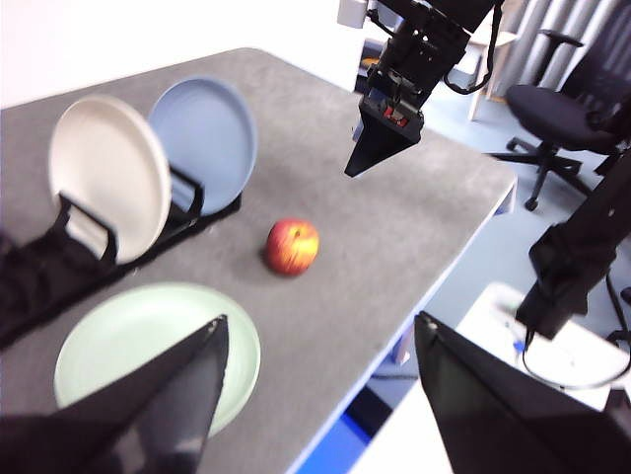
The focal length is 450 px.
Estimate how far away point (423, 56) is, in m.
0.391
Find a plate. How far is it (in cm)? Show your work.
Pixel: (202, 122)
Edges: (182, 82), (238, 194)
Apparent span = √((238 - 182)² + (194 - 82)²) = 125 px
Real span ≈ 18.6 cm
Distance from the camera = focal length · real span / apparent span = 450 · 18.6 / 125 = 67.0 cm
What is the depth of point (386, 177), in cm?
84.5
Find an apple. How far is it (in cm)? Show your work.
Pixel: (292, 239)
Edges: (288, 273), (296, 220)
Apparent span = √((296 - 288)² + (273 - 220)²) = 54 px
Real span ≈ 7.4 cm
Distance from the camera = focal length · real span / apparent span = 450 · 7.4 / 54 = 61.7 cm
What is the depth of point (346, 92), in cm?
108.8
